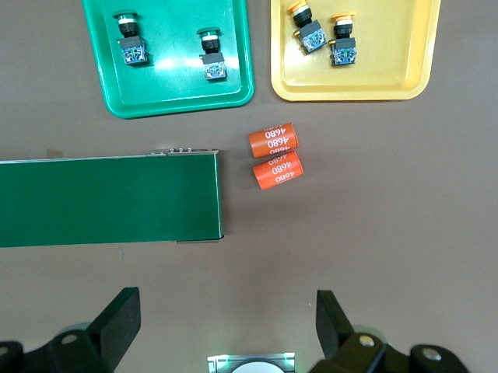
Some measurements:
Which way should the end effector shift to line up with the orange cylinder located at [278, 139], left or right? Answer in a sentence. It's right for the orange cylinder located at [278, 139].
Checking alignment with the green tray located at [168, 85]: does the arm go left or right? Tell me briefly. Left.
Would moving the gripper 50 cm in its pointing direction leave it still before the orange cylinder located at [278, 139]? Write 1 for yes and 0 for no. 0
How far must you still advance to be level with the green tray located at [168, 85]? Round it. Tell me briefly. 38 cm.
Robot, how far up or down in your own frame do you need to shift to line up with the orange cylinder located at [278, 139]? Round it. Tell me briefly. Roughly 10 cm up.
